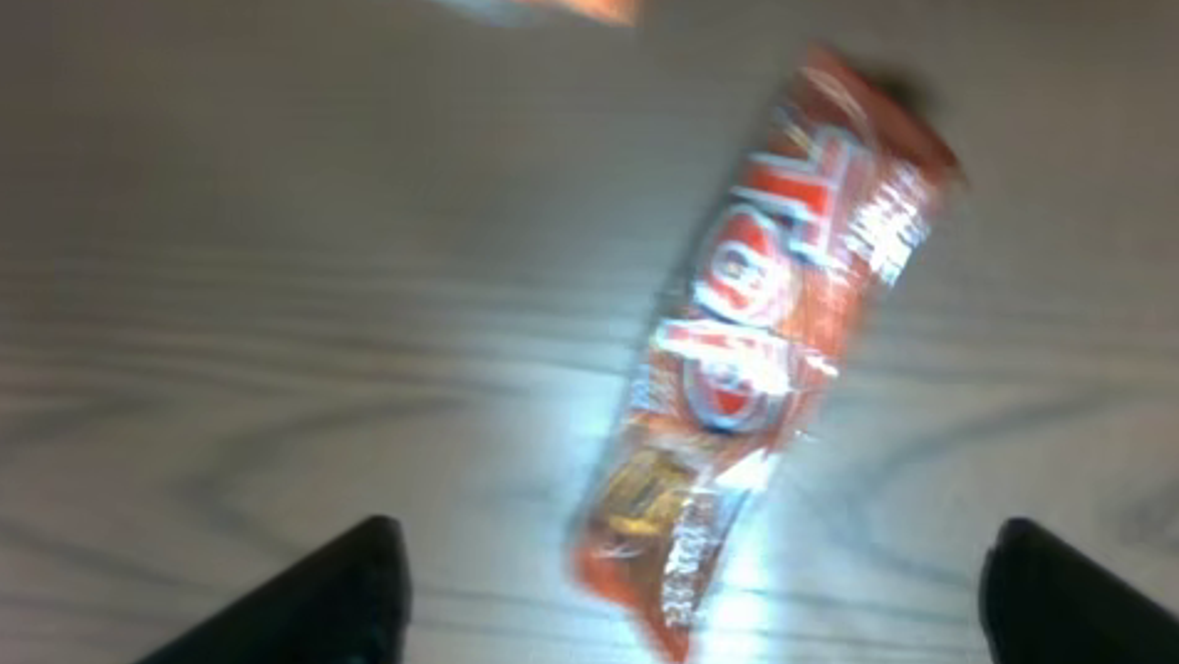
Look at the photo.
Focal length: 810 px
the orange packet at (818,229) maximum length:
17.1 centimetres
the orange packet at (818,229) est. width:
5.1 centimetres
